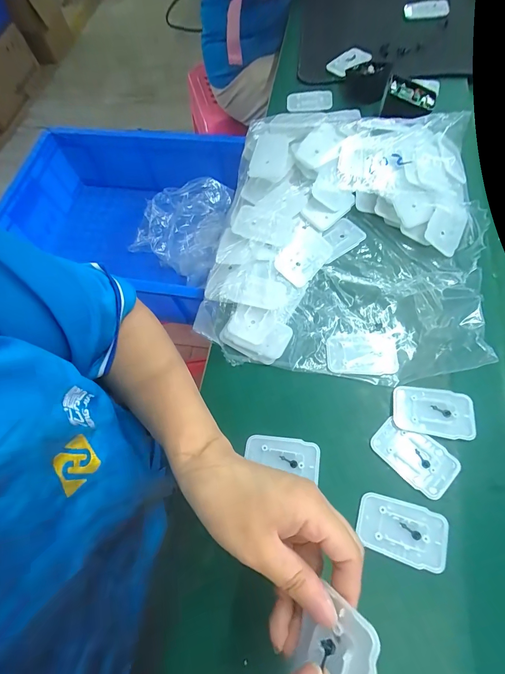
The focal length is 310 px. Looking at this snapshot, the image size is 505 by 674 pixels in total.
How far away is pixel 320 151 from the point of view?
0.40 metres

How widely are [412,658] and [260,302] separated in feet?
1.09

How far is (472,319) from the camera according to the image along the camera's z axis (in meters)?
0.29

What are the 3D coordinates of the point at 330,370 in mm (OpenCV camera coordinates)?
(80, 35, 323)

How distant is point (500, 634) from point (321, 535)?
0.663 feet

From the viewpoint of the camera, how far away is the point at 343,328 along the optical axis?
0.33m

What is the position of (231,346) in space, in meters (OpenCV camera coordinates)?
(-0.022, 0.011, 0.339)

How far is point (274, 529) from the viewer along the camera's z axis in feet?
0.56

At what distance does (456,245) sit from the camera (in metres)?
0.37

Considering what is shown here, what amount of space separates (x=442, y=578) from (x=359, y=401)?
15.8 centimetres

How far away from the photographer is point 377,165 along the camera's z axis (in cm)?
37.2

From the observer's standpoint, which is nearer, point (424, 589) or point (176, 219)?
point (424, 589)

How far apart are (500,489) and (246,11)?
91.4 centimetres

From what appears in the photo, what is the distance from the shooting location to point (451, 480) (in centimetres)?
26.7

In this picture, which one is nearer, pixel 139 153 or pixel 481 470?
pixel 481 470

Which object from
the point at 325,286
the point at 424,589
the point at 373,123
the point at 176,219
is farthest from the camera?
the point at 176,219

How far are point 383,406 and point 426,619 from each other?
0.17m

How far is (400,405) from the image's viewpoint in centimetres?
30.0

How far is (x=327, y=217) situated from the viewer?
1.299ft

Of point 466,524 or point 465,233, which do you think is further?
point 465,233

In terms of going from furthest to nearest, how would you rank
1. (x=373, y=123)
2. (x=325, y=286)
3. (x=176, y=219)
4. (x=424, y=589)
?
1. (x=176, y=219)
2. (x=373, y=123)
3. (x=325, y=286)
4. (x=424, y=589)

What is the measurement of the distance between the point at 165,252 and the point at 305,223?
377 millimetres

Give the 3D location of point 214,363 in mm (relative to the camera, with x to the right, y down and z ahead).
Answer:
(-41, 30, 339)
